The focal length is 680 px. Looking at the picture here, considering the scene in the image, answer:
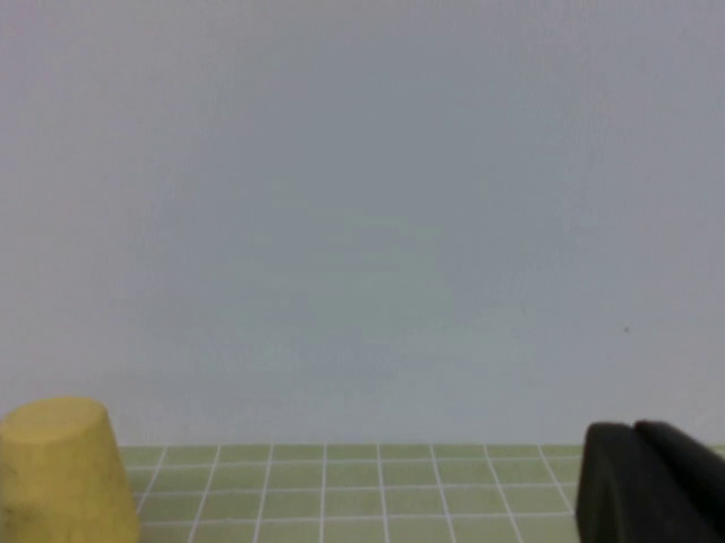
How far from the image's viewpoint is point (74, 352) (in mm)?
618

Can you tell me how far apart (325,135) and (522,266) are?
19.9 centimetres

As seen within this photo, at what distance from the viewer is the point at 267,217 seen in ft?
1.876

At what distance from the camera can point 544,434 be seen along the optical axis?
0.642 m

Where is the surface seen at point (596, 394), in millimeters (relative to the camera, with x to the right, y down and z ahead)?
(220, 103, 628)

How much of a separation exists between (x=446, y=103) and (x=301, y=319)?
222 millimetres

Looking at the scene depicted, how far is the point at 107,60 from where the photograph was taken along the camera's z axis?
1.740 feet

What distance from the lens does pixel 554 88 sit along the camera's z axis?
52.9cm

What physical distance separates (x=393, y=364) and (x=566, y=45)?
301 mm

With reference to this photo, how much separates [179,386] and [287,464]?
4.80 inches

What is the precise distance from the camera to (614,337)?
1.983 feet

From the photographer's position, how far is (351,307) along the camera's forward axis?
1.975ft

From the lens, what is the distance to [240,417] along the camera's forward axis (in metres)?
0.644

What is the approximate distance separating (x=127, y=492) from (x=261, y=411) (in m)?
0.229

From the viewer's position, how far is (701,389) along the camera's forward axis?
62.1cm

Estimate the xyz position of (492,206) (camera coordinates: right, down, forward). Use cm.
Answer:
(11.3, -6.2, 56.2)

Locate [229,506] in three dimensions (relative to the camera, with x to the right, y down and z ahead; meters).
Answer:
(-0.102, 0.184, 0.563)

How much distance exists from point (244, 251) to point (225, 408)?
0.517ft
